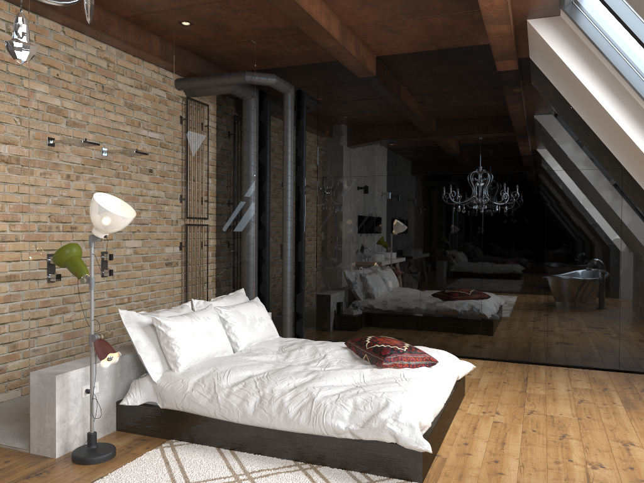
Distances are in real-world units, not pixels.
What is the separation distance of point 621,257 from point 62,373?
5.03 meters

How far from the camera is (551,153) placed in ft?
18.7

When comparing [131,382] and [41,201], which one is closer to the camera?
[41,201]

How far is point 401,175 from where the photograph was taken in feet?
20.6

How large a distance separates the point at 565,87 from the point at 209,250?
3695 mm

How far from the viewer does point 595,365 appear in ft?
18.3

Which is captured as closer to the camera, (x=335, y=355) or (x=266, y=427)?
(x=266, y=427)

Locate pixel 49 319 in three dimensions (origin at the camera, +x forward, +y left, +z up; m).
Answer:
(3.50, 1.71, -0.49)

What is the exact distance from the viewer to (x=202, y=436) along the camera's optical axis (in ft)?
11.6

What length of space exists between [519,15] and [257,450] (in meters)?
3.98

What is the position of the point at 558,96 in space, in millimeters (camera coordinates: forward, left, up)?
(5685, -2407, 1478)

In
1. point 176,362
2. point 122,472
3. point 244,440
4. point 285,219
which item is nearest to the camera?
point 122,472

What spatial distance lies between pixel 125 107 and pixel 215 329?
69.7 inches

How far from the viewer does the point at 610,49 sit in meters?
4.29

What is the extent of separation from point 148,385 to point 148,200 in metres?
1.45

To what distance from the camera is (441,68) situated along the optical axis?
611 cm

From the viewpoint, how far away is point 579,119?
562cm

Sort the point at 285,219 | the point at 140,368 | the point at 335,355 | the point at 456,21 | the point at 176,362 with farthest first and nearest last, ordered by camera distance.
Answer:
the point at 285,219, the point at 456,21, the point at 335,355, the point at 140,368, the point at 176,362

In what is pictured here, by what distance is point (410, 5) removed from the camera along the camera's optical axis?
493cm

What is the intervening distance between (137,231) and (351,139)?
306cm

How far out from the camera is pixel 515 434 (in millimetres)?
3757

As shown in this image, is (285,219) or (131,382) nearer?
(131,382)

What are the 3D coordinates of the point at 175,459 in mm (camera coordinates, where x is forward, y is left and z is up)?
(3284, 861, -1283)
